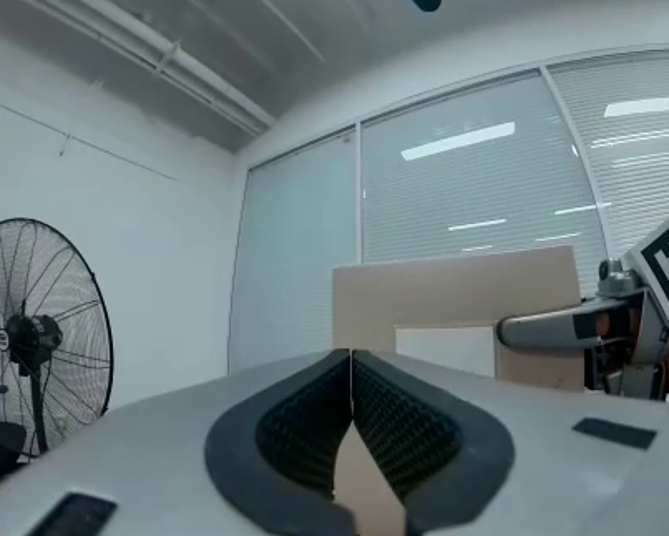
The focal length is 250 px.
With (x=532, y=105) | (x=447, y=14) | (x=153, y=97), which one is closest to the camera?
(x=532, y=105)

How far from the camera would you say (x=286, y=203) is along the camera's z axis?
174.7 centimetres

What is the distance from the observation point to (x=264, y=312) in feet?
5.605

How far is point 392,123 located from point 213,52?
2017mm

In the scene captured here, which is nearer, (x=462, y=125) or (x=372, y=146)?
(x=462, y=125)

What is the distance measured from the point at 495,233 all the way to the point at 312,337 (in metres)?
1.104

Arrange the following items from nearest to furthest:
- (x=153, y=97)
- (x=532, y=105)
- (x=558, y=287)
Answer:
(x=558, y=287)
(x=532, y=105)
(x=153, y=97)

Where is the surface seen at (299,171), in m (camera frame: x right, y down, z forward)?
(-0.262, -0.696, 1.725)

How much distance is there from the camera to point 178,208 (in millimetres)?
1827

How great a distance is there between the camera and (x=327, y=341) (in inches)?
54.69

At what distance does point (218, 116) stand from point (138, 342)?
2.157 meters

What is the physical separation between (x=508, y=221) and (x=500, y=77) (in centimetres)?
84.9

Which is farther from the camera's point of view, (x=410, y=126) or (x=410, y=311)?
(x=410, y=126)

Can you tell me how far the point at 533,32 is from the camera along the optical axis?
2.714 feet

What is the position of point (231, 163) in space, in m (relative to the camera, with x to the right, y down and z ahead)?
(-1.041, -1.012, 2.262)

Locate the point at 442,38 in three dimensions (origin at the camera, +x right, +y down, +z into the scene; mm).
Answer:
(724, -1534, 1174)

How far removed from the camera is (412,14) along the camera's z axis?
133.4cm

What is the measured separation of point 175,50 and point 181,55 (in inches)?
2.77

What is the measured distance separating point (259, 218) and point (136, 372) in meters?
1.432

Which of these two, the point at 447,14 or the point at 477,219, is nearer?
the point at 477,219

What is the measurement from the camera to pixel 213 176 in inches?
82.50

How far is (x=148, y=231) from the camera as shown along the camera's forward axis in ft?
5.354

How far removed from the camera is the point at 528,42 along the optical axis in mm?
851
